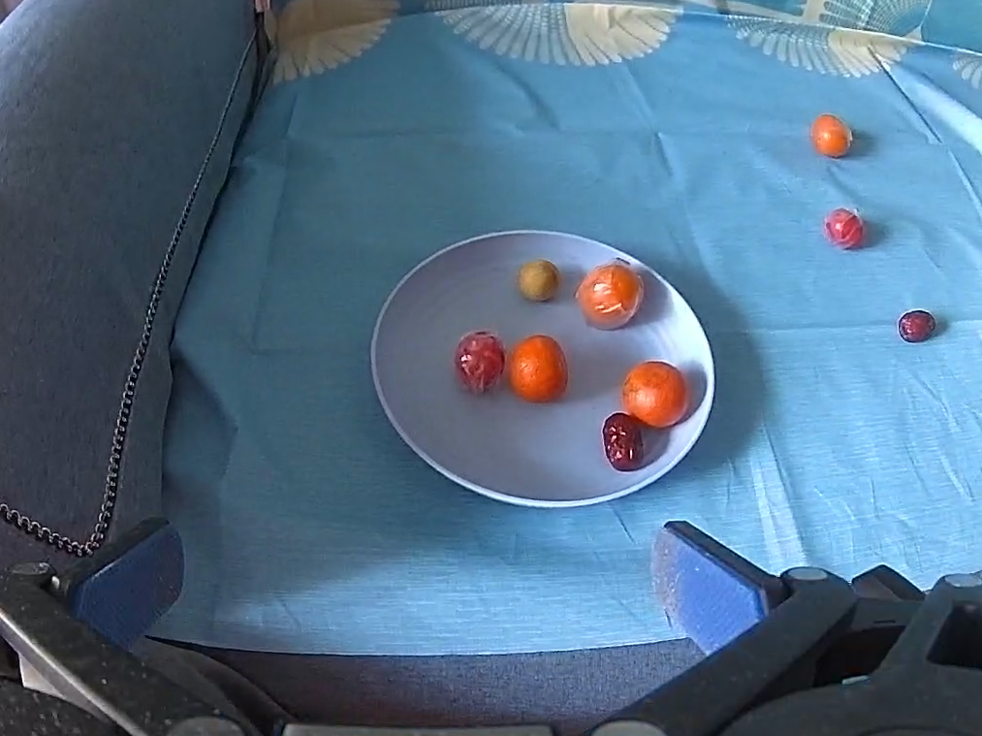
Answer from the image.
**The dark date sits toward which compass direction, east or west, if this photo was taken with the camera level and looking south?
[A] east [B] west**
B

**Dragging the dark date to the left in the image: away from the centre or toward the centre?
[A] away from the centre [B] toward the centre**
B

